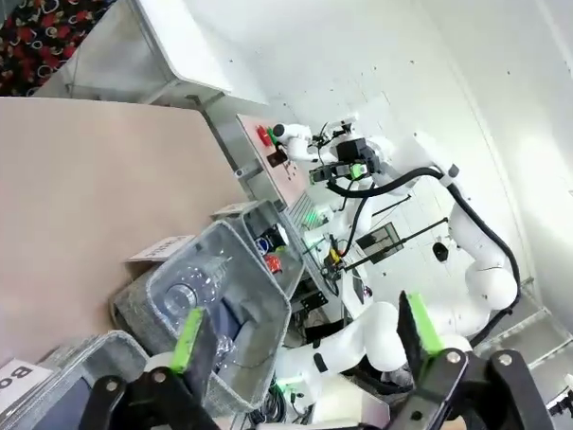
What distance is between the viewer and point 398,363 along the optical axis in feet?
2.535

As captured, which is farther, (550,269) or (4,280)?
(550,269)

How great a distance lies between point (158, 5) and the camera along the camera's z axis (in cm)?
108.1

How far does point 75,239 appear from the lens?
39.2 centimetres

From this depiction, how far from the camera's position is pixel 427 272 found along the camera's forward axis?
3255 mm

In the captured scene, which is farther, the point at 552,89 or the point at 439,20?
the point at 439,20

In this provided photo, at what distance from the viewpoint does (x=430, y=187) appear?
3.139m

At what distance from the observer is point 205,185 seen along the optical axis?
0.830 meters

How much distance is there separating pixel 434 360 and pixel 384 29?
3523 mm

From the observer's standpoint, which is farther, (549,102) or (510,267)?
(549,102)

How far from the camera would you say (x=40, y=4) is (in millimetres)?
661

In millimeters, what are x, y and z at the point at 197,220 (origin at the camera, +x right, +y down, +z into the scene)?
(-191, 11, 722)

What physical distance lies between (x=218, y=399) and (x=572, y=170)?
8.552 feet

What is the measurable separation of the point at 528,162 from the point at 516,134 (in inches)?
10.87

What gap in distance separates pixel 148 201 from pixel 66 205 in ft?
0.632

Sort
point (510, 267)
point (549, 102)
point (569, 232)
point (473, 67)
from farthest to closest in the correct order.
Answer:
point (473, 67) > point (569, 232) > point (549, 102) > point (510, 267)

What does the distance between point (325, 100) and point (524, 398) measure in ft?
11.037

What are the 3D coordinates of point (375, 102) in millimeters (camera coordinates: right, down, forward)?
(859, -1089, 3133)

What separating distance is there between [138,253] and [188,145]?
0.419 metres

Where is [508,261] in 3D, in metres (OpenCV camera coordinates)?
(0.508, 0.107, 0.670)

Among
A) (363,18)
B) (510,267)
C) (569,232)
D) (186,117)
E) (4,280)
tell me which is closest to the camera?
(4,280)

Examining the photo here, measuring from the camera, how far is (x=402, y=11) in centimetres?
285.5

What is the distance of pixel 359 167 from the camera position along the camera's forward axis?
0.719 m
